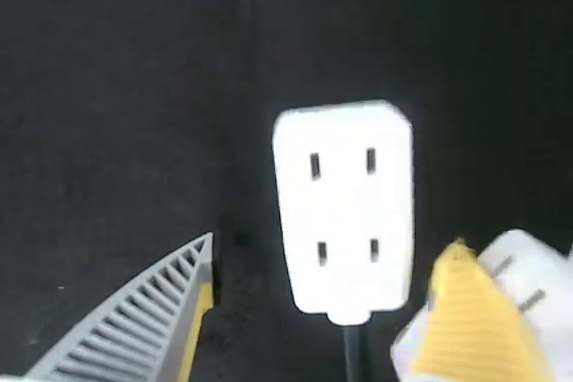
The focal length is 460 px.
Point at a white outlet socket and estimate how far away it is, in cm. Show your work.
Position in the image: (343, 156)
Edge pixels: (281, 220), (412, 207)
Size in the image = √((412 − 281)² + (220 − 207)²) = 132 px
True size ≈ 2.9 cm
Depth = focal length × true size / size in the image = 460 × 2.9 / 132 = 10.1 cm
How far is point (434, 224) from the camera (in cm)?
12.3
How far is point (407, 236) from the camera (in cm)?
10.4
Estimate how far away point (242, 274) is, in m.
0.132
